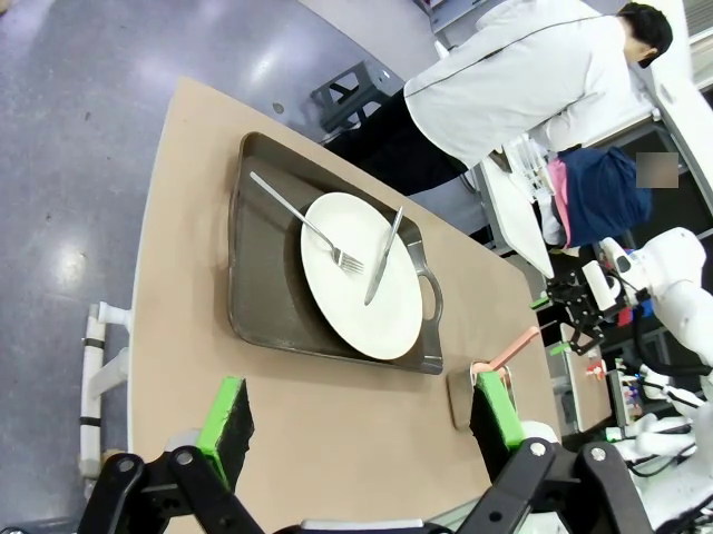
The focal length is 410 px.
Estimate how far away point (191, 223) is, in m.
0.414
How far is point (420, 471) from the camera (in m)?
0.542
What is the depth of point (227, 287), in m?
0.408
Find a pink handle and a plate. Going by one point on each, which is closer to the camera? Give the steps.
Pink handle: at (533, 330), depth ≈ 66.0 cm
Plate: at (382, 328), depth ≈ 56.8 cm
Depths: 56.8 < 66.0
Closer to the camera: plate
